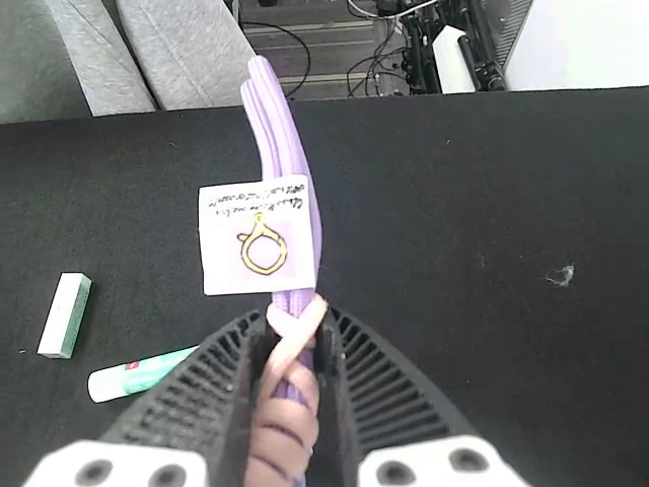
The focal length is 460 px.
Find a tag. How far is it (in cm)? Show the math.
Location: (254, 223)
Endpoints: (200, 239), (310, 231)
Span in the image = sqrt((310 - 200)^2 + (239 - 231)^2) = 110 px
True span: about 3.3 cm
Depth = focal length * true span / span in the image = 460 * 3.3 / 110 = 13.8 cm
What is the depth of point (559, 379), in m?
0.307
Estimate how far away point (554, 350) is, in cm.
31.5
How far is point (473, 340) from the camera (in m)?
0.321
